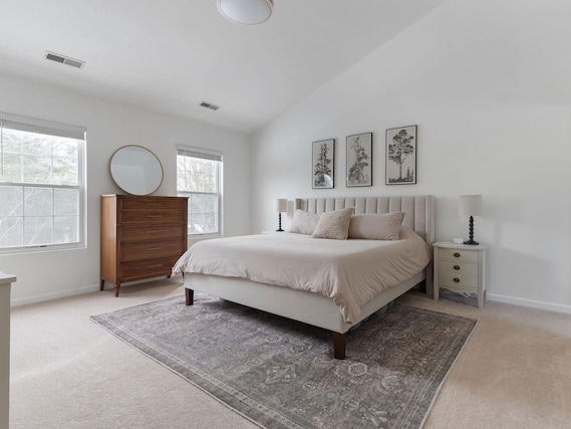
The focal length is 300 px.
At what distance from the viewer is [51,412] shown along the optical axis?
1615 mm

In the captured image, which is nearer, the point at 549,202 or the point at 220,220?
the point at 549,202

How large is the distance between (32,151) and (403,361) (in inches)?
166

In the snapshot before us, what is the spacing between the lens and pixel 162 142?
4500mm

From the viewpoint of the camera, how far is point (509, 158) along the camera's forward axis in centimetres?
320

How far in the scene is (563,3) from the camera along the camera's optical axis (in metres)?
2.91

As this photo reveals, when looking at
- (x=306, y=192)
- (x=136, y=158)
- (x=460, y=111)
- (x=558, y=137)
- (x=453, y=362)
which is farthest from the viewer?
(x=306, y=192)

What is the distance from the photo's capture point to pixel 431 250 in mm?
3584

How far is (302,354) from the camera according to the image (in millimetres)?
2176

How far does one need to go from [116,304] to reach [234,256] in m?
1.60

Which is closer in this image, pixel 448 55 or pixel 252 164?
pixel 448 55

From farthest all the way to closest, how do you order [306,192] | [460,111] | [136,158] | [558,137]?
[306,192] > [136,158] > [460,111] > [558,137]

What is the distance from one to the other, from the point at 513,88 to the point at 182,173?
444cm

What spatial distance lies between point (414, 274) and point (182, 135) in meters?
3.84

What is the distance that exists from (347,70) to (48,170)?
160 inches

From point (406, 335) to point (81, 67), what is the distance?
4.15m

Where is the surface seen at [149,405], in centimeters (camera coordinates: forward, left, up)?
(165, 73, -102)

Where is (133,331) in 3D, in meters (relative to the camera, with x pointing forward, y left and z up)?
(2.63, 1.28, -0.99)

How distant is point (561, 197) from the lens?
2941 millimetres

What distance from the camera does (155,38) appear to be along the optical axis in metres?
3.10

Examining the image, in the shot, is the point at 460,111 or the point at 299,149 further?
the point at 299,149

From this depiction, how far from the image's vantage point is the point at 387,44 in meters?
4.03

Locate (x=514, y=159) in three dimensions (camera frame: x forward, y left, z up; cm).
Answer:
(318, -248, 60)
